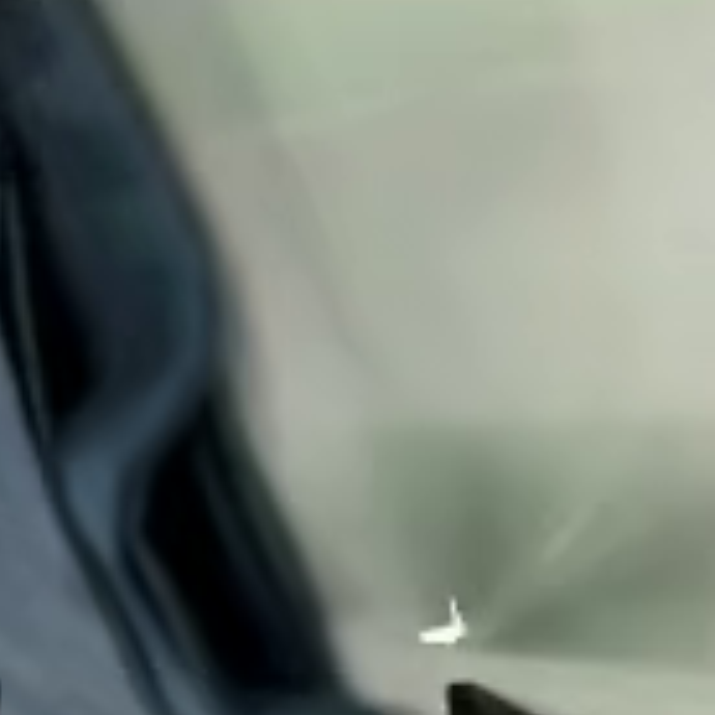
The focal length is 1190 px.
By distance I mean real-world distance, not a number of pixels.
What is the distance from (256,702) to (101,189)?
96 millimetres

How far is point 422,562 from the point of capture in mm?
182

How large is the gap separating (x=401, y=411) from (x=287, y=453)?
24 millimetres

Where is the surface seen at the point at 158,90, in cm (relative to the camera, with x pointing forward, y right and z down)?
(16.1, -2.7, -3.6)

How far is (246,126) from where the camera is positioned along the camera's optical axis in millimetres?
158

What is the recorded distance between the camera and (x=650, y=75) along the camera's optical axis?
132 millimetres

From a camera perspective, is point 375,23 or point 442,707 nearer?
point 375,23

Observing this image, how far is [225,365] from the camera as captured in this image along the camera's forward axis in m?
0.18

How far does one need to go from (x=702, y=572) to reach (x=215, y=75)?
0.09 meters

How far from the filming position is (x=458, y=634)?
18.6 cm

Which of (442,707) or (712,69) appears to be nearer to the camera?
(712,69)

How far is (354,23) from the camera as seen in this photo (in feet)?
0.47

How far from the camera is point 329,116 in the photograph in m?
0.15

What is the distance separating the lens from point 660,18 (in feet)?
0.42

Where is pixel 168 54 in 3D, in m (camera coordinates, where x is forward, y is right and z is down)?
(0.158, -0.025, -0.039)

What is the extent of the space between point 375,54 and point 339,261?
28 mm

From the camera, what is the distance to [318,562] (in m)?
0.19

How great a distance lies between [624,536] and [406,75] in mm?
67

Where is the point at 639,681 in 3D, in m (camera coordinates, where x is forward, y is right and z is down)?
(0.174, 0.041, 0.047)

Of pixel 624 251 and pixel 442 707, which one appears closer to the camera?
pixel 624 251

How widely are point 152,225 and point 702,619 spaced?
3.67 inches
